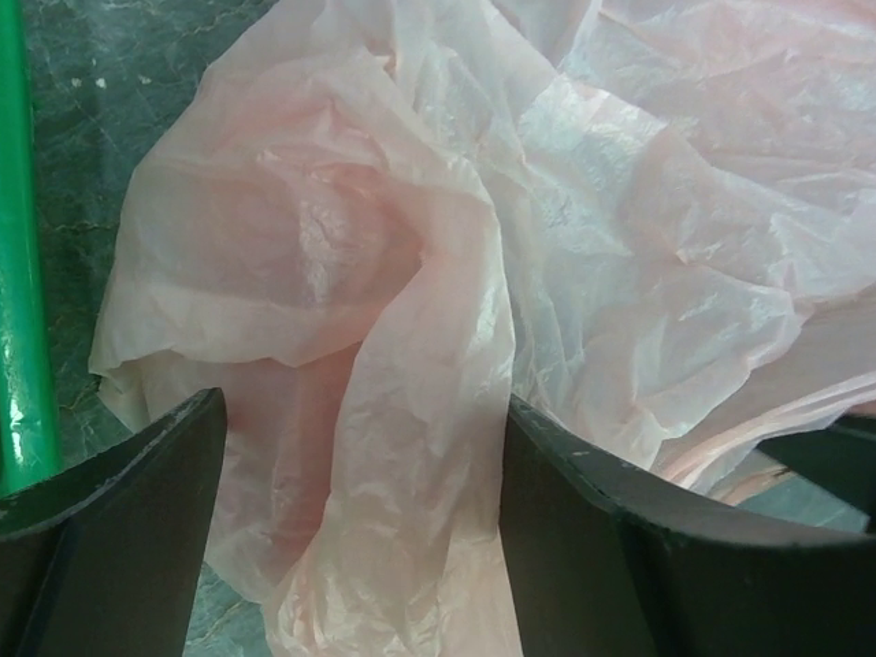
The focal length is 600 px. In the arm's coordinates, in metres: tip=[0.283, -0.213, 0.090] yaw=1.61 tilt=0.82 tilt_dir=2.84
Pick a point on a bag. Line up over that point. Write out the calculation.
Bag: at (571, 204)
Going straight down, the gripper lands at: (353, 403)
Gap right in the picture ≈ 0.076 m
Gap up in the picture ≈ 0.053 m
Picture right, in the arm's axes = (cos(yaw), sin(yaw)) = (cos(1.61), sin(1.61)) = (-0.039, 0.999)
Picture up, in the arm's axes = (-sin(yaw), cos(yaw)) = (-0.999, -0.039)
Move = gap right × picture right + gap up × picture up = 0.076 × (-0.039, 0.999) + 0.053 × (-0.999, -0.039) = (-0.056, 0.074) m
New position = tip + move = (0.283, -0.213) + (-0.056, 0.074) = (0.227, -0.139) m
Distance to move = √((-0.056)² + 0.074²) = 0.093 m
Lined up before the move (within 0.02 m)? 0.093 ≥ 0.02, so no
